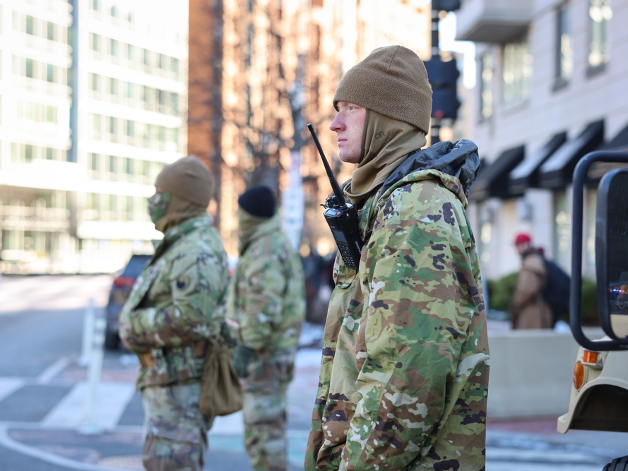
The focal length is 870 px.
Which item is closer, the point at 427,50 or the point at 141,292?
the point at 141,292

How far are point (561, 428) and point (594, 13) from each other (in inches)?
598

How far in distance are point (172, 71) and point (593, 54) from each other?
215 ft

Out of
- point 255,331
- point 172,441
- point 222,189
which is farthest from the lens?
point 222,189

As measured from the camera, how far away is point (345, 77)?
2.72 meters

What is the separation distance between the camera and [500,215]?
2296 centimetres

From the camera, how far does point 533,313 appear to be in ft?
33.5

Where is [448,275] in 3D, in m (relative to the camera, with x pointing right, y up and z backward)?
(0.36, -0.11, -2.31)

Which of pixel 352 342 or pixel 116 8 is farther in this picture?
pixel 116 8

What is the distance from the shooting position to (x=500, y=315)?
18.0m

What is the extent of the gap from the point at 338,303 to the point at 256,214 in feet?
11.6

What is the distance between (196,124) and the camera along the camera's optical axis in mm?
24204

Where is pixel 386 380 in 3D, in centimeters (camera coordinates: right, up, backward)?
(19, -38, -225)

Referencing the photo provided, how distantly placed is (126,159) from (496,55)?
57.7 meters

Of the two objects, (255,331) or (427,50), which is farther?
(427,50)

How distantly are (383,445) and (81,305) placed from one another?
87.8ft

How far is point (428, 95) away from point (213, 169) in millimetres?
19860

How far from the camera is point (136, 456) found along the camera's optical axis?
7.55 meters

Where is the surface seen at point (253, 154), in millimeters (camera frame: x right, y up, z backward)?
(-1385, 1858, -20041)

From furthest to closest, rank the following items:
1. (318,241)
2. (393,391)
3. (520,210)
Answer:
(318,241) → (520,210) → (393,391)

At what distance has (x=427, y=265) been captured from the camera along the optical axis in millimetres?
2300

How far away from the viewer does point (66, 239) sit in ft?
236

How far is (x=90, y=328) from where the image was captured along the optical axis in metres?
11.5
